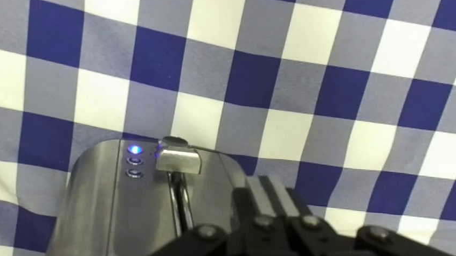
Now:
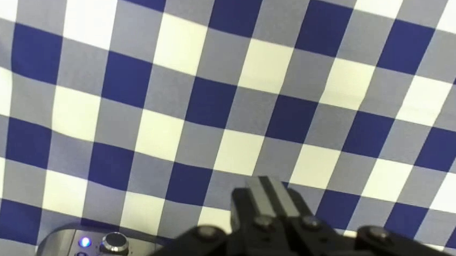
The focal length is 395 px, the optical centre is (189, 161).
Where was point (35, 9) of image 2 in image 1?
out of view
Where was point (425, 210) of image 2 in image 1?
out of view
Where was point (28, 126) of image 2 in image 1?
[55, 9]
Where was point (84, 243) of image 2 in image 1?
[134, 151]
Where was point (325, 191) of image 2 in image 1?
[412, 82]
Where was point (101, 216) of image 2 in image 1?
[146, 128]
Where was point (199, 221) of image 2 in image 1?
[265, 130]
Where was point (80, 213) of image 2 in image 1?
[121, 126]
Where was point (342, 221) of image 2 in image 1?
[430, 122]
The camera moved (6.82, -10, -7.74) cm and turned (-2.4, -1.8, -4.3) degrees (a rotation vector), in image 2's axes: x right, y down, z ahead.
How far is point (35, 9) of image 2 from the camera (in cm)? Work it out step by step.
Match in image 1: out of view, so can't triangulate
Estimated depth ~ 33.2 cm
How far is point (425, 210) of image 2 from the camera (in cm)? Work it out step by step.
Match in image 1: out of view, so can't triangulate
Estimated depth ~ 43.4 cm
